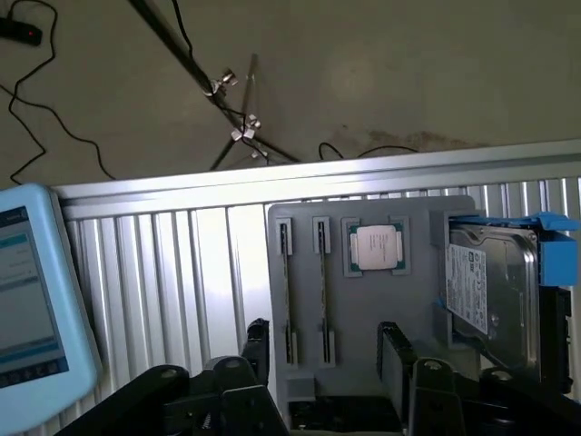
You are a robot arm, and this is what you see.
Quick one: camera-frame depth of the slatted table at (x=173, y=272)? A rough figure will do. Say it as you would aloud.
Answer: fourteen inches
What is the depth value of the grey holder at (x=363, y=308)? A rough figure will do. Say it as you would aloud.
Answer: fourteen inches
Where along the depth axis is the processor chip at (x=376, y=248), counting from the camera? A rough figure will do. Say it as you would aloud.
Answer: fourteen inches
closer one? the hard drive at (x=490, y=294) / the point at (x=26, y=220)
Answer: the hard drive at (x=490, y=294)
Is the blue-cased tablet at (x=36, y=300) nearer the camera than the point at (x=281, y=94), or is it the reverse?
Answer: the blue-cased tablet at (x=36, y=300)
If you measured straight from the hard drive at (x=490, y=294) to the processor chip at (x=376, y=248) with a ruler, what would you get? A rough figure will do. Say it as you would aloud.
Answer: four inches
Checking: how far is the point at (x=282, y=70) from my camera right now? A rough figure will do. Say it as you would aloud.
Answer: forty-eight inches
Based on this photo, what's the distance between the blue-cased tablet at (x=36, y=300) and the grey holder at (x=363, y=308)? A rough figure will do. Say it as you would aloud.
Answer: twelve inches
